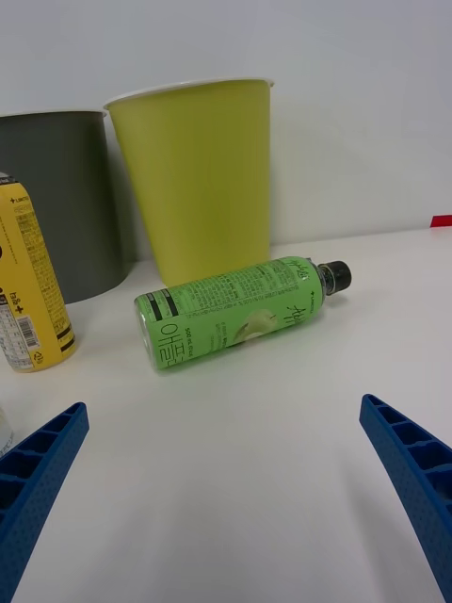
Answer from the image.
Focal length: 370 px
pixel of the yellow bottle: <28, 284>
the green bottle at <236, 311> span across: 61 mm
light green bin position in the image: <202, 179>
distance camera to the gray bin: 440 mm
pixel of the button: No button in this image
